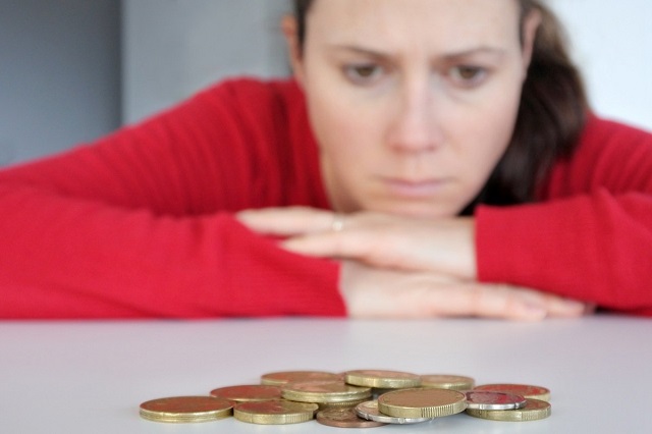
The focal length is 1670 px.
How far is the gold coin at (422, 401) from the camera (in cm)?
45.9
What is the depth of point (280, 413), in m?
0.463
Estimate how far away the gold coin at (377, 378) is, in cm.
50.3
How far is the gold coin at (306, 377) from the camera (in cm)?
51.7
